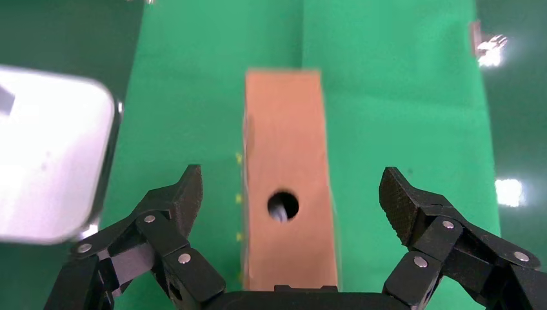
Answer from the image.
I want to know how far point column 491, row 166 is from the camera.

About 441 millimetres

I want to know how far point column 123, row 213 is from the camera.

About 398 millimetres

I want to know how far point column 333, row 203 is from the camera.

About 418 millimetres

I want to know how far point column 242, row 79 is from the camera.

About 453 millimetres

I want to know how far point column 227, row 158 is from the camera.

About 424 millimetres

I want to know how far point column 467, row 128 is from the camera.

About 452 millimetres

